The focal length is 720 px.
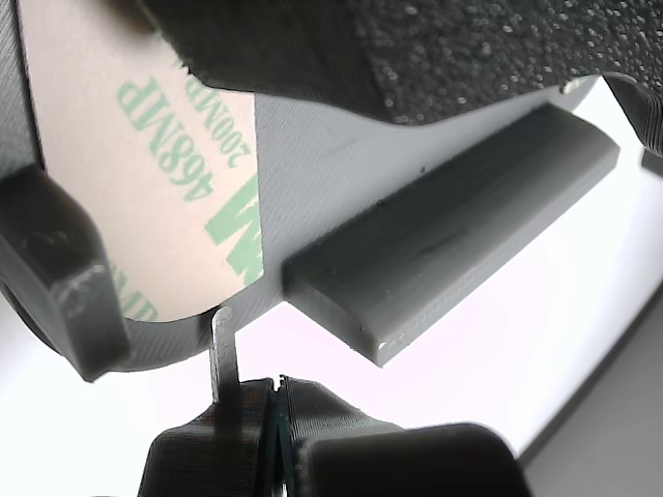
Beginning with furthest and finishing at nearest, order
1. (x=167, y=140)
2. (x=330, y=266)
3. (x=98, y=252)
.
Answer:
(x=330, y=266) → (x=167, y=140) → (x=98, y=252)

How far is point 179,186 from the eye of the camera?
0.288 feet

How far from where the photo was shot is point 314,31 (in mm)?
53

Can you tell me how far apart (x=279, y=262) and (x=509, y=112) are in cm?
6.6

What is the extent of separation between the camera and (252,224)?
0.334 ft

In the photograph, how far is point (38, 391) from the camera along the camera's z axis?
4.02 inches

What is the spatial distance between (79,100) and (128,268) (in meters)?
0.025

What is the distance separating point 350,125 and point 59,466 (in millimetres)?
78

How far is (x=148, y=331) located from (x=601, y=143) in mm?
109

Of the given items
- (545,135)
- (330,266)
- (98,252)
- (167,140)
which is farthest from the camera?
(545,135)

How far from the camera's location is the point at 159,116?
0.261ft

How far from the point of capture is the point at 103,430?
122 millimetres

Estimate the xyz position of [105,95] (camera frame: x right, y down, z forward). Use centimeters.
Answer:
(-2.6, -1.8, 7.2)

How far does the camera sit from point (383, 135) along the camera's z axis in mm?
118

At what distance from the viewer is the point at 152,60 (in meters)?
0.075

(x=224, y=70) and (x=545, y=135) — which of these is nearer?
(x=224, y=70)

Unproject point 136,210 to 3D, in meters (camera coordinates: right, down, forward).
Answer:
(-0.025, -0.007, 0.084)

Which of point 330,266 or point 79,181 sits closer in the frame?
point 79,181

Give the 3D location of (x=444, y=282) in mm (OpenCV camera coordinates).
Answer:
(16, 3, 115)

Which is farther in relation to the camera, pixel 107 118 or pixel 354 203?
pixel 354 203

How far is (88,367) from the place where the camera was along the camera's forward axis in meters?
0.062

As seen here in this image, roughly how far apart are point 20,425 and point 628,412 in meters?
0.750
